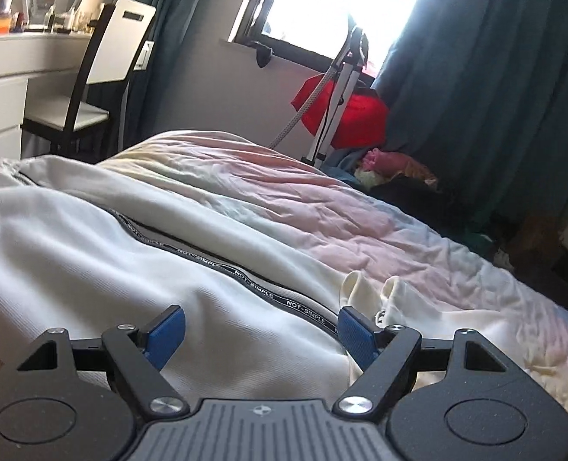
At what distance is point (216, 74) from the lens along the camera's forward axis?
63.23 inches

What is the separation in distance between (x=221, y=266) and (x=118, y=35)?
1.173m

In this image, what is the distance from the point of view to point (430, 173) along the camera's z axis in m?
1.520

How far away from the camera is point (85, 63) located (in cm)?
89.3

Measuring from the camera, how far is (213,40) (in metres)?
1.529

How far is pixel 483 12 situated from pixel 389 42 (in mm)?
584

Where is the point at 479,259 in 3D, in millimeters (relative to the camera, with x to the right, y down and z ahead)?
(499, 72, 708)

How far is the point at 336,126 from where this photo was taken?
4.211ft

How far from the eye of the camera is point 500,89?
1.311 meters

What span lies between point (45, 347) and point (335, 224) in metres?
0.473

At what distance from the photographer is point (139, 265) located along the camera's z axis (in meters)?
0.225

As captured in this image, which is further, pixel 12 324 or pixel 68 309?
pixel 68 309

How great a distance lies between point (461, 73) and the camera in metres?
1.314

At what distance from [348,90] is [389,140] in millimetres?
395

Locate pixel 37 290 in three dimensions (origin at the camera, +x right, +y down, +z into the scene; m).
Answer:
(-0.149, 0.036, 0.151)

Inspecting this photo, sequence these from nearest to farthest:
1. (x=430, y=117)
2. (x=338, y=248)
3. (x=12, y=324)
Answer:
(x=12, y=324) < (x=338, y=248) < (x=430, y=117)

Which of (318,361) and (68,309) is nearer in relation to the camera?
(68,309)

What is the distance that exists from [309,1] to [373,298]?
176.6cm

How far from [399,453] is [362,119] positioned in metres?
1.357

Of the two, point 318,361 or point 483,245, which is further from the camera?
point 483,245

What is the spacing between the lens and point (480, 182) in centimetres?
154.1

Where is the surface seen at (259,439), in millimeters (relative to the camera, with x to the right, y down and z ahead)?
(-4, 39, 51)

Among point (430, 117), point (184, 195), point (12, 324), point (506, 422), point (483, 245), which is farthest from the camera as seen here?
point (430, 117)
